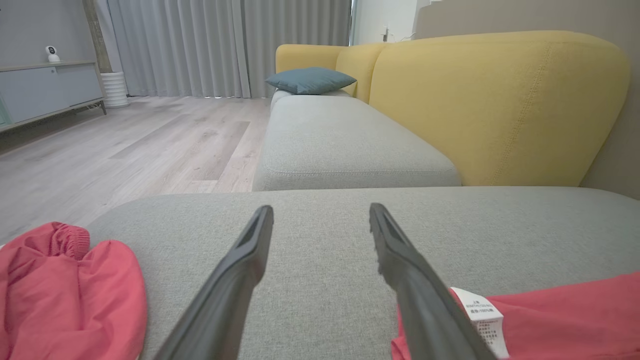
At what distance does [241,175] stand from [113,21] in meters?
3.337

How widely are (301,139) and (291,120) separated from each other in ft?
0.758

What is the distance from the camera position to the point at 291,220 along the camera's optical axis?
34.8 centimetres

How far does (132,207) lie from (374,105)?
1.351 m

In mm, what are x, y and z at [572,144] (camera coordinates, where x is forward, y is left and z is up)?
(568, -618, 113)

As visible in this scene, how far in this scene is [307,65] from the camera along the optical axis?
102.12 inches

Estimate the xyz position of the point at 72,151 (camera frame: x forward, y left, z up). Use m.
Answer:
(1.504, 1.599, 0.254)

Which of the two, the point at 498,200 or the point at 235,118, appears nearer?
the point at 498,200

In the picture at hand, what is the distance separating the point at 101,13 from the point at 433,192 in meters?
4.154

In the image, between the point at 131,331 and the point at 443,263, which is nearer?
the point at 131,331

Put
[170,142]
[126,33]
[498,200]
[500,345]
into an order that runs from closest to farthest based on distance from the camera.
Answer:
[500,345] < [498,200] < [170,142] < [126,33]

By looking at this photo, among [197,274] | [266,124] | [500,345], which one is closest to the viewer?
[500,345]

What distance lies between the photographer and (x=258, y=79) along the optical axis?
11.166 ft

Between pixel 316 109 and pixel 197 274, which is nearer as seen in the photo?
pixel 197 274

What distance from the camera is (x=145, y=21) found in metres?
2.920

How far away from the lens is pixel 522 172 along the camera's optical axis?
1.960 ft

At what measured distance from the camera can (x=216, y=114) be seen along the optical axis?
2.476 metres

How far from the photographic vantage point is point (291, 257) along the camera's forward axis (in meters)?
0.282

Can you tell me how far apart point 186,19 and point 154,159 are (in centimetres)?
257.9

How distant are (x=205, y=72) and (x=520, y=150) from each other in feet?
12.141

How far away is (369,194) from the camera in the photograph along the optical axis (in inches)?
16.99

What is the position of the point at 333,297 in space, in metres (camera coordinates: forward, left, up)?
(0.236, -0.013, -0.104)

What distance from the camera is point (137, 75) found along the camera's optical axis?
3.187m
